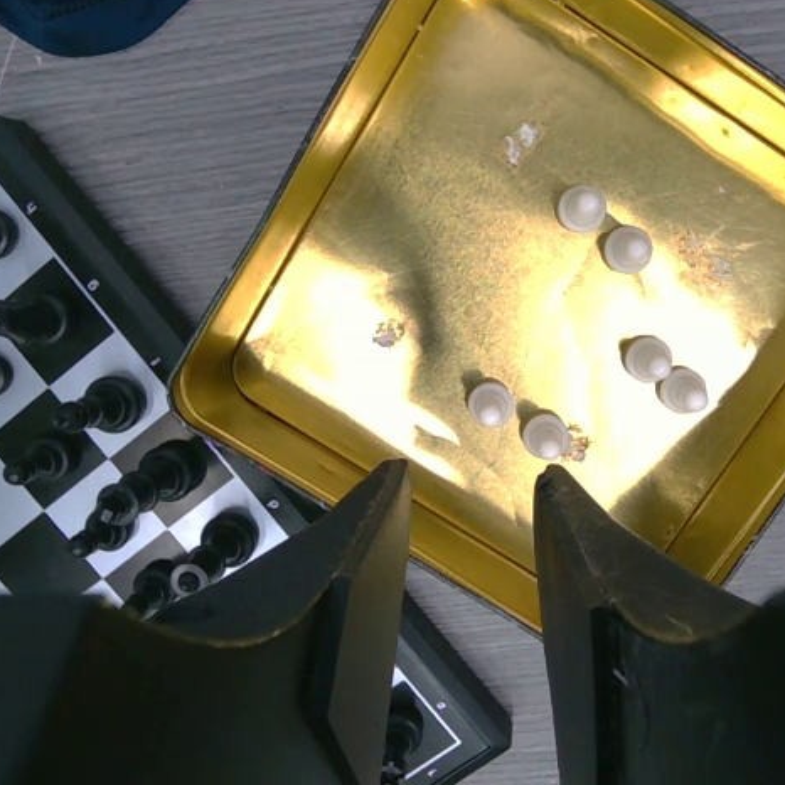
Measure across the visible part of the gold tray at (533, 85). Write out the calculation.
Physical size: about 17.0 cm
Edge pixels: (420, 558), (725, 44)
Size in the image = sqrt((725 - 420)^2 + (558 - 44)^2) = 598 px
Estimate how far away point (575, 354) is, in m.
0.254
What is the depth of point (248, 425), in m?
0.235
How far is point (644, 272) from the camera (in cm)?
24.8
